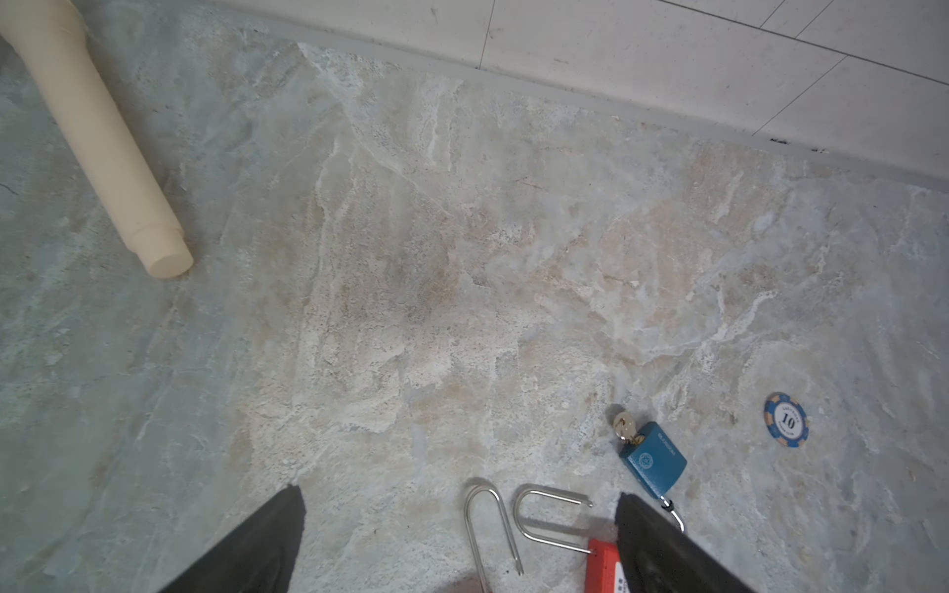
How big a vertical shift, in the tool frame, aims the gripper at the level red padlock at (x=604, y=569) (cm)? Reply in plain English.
Should be 13.9 centimetres down.
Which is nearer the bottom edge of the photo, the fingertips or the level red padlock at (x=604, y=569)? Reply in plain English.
The level red padlock at (x=604, y=569) is closer to the bottom edge than the fingertips.
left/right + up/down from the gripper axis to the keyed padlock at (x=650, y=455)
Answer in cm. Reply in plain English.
Move 14.1 centimetres to the right and 10.4 centimetres down.
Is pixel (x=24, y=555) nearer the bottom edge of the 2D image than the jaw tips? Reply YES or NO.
YES.
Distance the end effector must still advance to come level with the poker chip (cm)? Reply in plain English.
Something like 14.8 centimetres.
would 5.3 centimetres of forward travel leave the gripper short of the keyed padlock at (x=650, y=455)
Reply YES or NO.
YES
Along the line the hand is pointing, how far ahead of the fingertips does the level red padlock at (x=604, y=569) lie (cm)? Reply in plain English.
Estimated 5.6 centimetres.
